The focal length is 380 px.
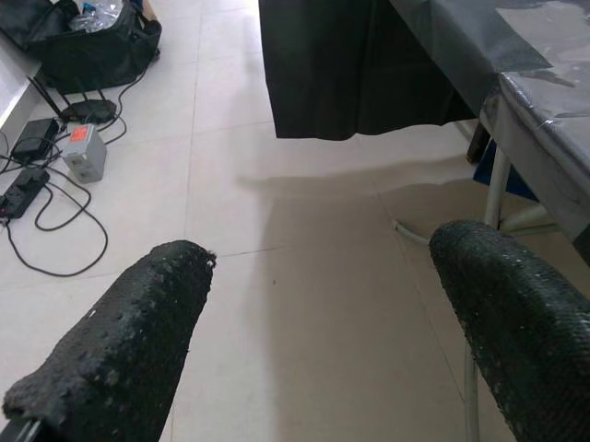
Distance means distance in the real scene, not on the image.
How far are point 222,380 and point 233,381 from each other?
24 millimetres

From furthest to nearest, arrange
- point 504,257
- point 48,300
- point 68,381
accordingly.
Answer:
point 48,300 > point 504,257 > point 68,381

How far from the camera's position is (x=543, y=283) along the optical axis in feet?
0.229

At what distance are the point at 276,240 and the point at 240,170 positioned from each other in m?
0.304

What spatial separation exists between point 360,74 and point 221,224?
0.532 meters

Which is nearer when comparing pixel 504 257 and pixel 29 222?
pixel 504 257

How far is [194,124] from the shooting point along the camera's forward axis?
1350mm

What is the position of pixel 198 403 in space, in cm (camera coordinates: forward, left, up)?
(76.7, 19.6, -36.3)

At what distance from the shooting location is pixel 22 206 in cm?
114.4

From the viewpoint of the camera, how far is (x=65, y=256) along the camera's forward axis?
101.6 cm

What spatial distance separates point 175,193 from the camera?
1131 mm

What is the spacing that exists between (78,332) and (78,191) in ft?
4.235

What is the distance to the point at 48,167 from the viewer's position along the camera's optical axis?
49.86 inches

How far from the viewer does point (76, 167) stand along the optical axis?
1.154 metres

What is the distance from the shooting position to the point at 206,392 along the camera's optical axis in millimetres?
780

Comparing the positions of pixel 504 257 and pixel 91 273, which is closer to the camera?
pixel 504 257

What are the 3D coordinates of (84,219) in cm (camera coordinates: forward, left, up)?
(109.8, 61.4, 1.7)

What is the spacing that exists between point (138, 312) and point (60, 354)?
0.51 inches

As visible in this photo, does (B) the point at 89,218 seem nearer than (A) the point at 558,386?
No

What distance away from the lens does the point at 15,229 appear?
110.3 cm

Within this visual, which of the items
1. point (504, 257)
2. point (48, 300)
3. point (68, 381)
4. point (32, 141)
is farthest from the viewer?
point (32, 141)

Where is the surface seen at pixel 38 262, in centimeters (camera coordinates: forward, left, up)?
(101.1, 68.7, -10.0)

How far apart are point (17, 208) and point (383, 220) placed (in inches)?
42.16
